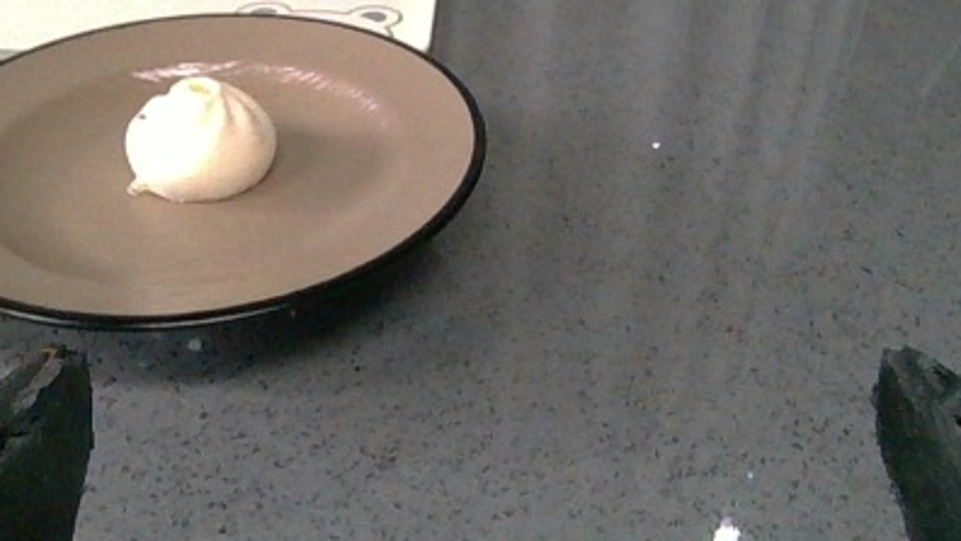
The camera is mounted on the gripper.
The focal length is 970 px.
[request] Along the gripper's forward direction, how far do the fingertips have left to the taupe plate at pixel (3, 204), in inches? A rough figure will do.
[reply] Around 9 inches forward.
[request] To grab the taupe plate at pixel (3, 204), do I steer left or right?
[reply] I'm going with left.
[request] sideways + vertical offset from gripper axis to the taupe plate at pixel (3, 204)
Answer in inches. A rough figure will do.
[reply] You'd move 6 inches left and 5 inches down.
